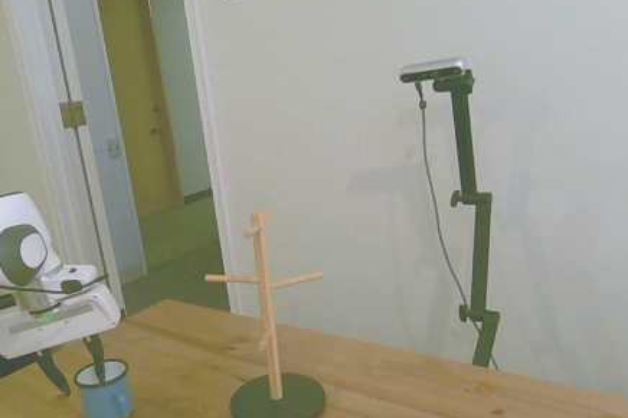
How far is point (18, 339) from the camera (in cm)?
91.0
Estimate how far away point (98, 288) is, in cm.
90.0
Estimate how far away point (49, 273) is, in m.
0.870
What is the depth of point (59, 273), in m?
0.886
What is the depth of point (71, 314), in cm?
90.7
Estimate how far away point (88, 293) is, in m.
0.887
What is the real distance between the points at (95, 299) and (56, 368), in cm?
15.7
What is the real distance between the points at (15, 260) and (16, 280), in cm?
2.8
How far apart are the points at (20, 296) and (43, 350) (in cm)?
11.3
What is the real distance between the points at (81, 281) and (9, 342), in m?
0.165
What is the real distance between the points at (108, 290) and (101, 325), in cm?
5.6
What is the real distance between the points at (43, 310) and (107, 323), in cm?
9.9
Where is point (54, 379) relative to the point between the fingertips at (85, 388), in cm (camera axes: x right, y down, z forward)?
-4.7, -2.0, -2.0
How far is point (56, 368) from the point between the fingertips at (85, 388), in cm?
5.9
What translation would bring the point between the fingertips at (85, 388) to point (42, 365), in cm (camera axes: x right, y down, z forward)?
-6.3, -4.6, -2.9
